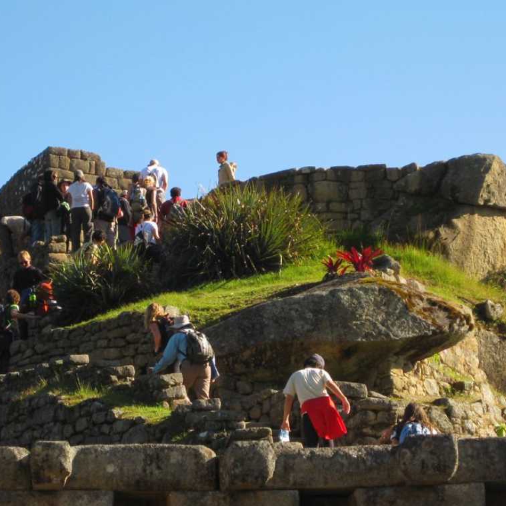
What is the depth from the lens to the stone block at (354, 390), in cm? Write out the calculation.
Edge pixels: (336, 384), (367, 387)
True size across the view ~ 32.2 cm
Apparent size = sqrt((367 - 336)**2 + (387 - 384)**2) = 31 px
Focal length ~ 1820 px
Distance from the camera = focal length * true size / apparent size = 1820 * 32.2 / 31 = 1890.5 cm
